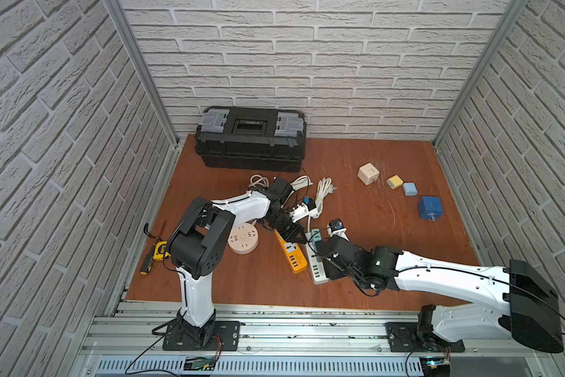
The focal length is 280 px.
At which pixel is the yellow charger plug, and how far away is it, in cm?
(394, 182), 107.3 cm
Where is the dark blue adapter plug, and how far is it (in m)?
(430, 208), 0.963 m
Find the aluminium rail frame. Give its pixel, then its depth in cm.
(286, 347), 74.7 cm
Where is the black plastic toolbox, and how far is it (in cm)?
(247, 139), 99.8 cm
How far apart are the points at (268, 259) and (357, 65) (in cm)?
74.4
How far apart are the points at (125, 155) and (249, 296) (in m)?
0.61
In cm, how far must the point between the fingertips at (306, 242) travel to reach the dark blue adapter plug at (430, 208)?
45.2
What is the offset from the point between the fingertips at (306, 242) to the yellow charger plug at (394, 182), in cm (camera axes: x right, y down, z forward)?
35.1, -18.4, 17.9
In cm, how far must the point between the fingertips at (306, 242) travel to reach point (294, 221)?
10.5
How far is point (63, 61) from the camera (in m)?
0.65
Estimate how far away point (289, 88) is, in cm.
107.4
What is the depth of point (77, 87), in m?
0.70
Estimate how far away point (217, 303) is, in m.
0.82
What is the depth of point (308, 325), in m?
0.79
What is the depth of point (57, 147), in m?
0.64
